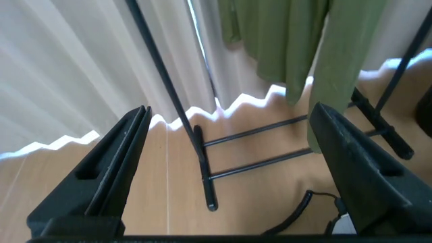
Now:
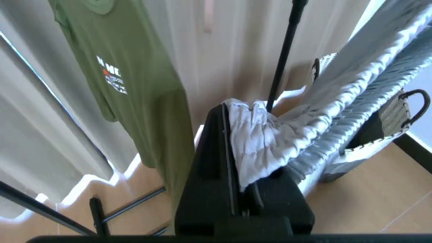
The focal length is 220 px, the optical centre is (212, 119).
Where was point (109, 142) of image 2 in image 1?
[221, 69]
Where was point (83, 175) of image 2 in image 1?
[190, 106]
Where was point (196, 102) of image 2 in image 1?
hidden
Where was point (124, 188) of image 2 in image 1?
[223, 124]
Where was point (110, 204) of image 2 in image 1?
[210, 134]
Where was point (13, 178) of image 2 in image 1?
[143, 91]
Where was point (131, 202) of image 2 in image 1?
[229, 136]
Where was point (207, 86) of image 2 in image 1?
hidden
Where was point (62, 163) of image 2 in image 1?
[178, 87]
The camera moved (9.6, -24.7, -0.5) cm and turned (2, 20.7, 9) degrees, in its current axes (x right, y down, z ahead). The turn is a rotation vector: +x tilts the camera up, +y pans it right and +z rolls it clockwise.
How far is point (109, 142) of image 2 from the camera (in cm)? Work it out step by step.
In image 1: (221, 69)
Lens distortion: small
Without the rotation = (221, 69) rotated by (-2, -20.7, -9) degrees = (132, 80)
Shift in y = 80 - 142 = -62 px
Pixels from centre = 80 - 119 = -39 px
Depth = (focal length * move down - pixels from centre * move ahead) / shift = (220 * (-24.7) - (-39) * (-0.5)) / (-62) = (-5434 - 19.5) / (-62) = -5453.5 / (-62) = 88.0 cm
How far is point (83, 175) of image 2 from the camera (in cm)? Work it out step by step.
In image 1: (190, 106)
Lens distortion: small
Without the rotation = (190, 106) rotated by (-2, -20.7, -9) degrees = (102, 123)
Shift in y = 123 - 175 = -52 px
Pixels from centre = 123 - 119 = 4 px
Depth = (focal length * move down - pixels from centre * move ahead) / shift = (220 * (-24.7) - 4 * (-0.5)) / (-52) = (-5434 - (-2)) / (-52) = -5432 / (-52) = 104.5 cm
